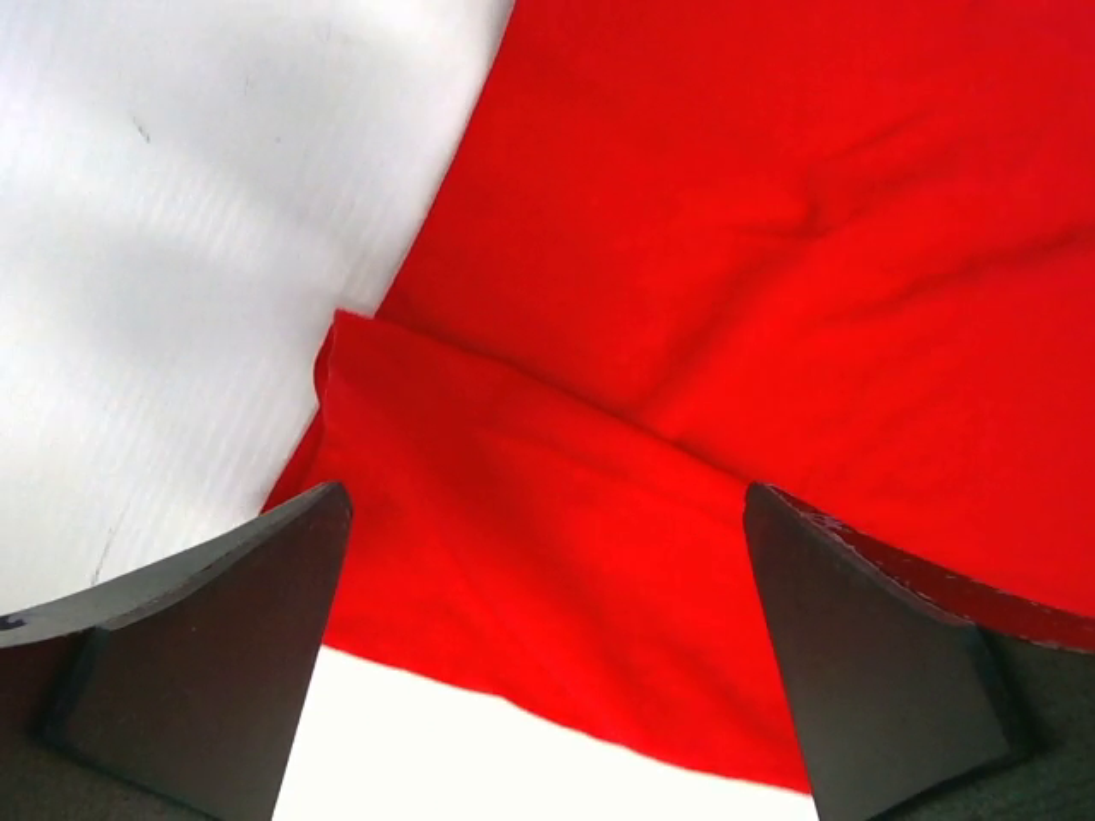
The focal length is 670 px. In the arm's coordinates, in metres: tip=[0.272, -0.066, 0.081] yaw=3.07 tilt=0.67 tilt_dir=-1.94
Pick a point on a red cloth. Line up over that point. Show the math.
Red cloth: pixel (739, 243)
Spot straight below the gripper: (497, 422)
Error right in the image ≈ 0.081 m
Error up in the image ≈ 0.055 m
Image right, in the arm's axes = (cos(yaw), sin(yaw)) = (cos(3.07), sin(3.07)) = (-0.997, 0.072)
Image up, in the arm's axes = (-sin(yaw), cos(yaw)) = (-0.072, -0.997)
Move = error right · image right + error up · image up = 0.081 · (-0.997, 0.072) + 0.055 · (-0.072, -0.997) = (-0.085, -0.049) m
Target = tip + move = (0.272, -0.066) + (-0.085, -0.049) = (0.187, -0.115) m
Length of the move = √((-0.085)² + (-0.049)²) = 0.098 m
Already lined up (within 0.02 m)? 0.098 ≥ 0.02, so no
